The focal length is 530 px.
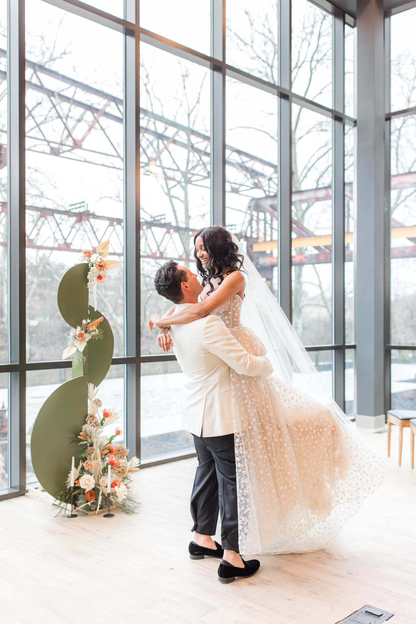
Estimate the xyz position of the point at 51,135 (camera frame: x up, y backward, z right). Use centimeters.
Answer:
(135, -405, -119)

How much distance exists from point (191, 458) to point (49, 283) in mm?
2027

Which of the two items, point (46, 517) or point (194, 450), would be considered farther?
point (194, 450)

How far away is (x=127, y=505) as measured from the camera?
346 centimetres

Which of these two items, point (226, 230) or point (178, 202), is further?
point (178, 202)

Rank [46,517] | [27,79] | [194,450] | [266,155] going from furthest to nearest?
[266,155]
[194,450]
[27,79]
[46,517]

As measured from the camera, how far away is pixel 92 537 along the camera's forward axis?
296 cm

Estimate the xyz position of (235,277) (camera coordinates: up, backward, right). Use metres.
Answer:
(0.17, -2.58, 0.13)

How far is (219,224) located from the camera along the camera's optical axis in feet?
16.8

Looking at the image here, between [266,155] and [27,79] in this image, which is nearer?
[27,79]

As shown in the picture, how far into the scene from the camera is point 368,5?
6312mm

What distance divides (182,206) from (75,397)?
220 cm

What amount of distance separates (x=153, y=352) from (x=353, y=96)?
4385 millimetres

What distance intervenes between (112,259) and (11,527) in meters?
2.03

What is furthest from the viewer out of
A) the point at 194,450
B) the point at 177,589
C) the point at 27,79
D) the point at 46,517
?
the point at 194,450

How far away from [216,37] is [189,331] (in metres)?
3.85

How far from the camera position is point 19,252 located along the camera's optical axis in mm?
3717

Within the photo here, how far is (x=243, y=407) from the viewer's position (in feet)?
8.18

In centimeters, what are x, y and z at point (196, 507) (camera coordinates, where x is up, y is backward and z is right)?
(-101, -274, -6)

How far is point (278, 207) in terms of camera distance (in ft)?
19.3

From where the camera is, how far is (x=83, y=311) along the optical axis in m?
3.54

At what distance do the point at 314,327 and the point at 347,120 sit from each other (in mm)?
2594

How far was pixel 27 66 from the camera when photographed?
392cm
